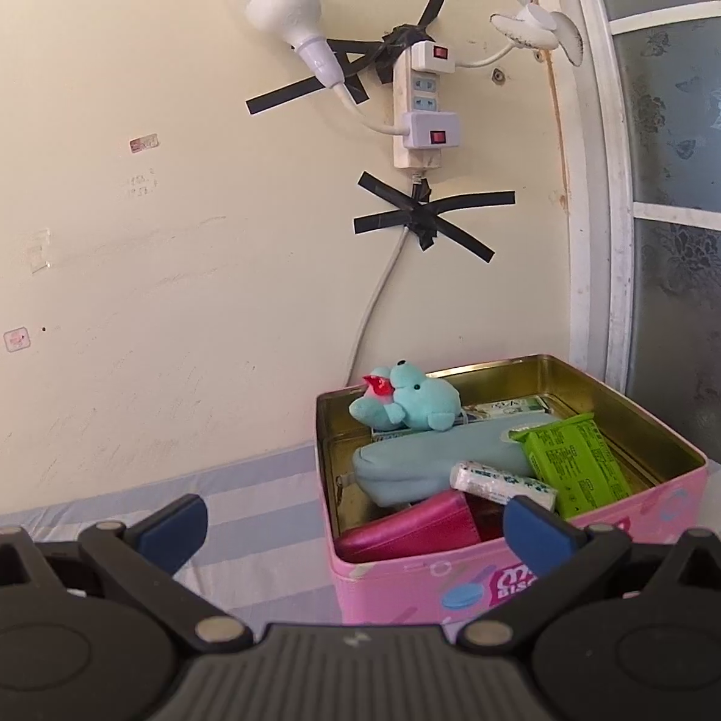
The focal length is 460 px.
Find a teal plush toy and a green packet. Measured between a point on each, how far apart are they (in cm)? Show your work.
Teal plush toy: pixel (400, 398), depth ≈ 47.1 cm
Green packet: pixel (570, 455), depth ≈ 34.7 cm
Gap in the image plane ≈ 14.0 cm
Depth gap = 47.1 - 34.7 = 12.4 cm
Straight-line distance = sqrt(gap in the image plane^2 + depth gap^2) = sqrt(14.0^2 + 12.4^2) = 18.7 cm
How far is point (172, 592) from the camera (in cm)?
6.8
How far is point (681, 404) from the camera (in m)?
0.532
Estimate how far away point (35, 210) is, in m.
0.375
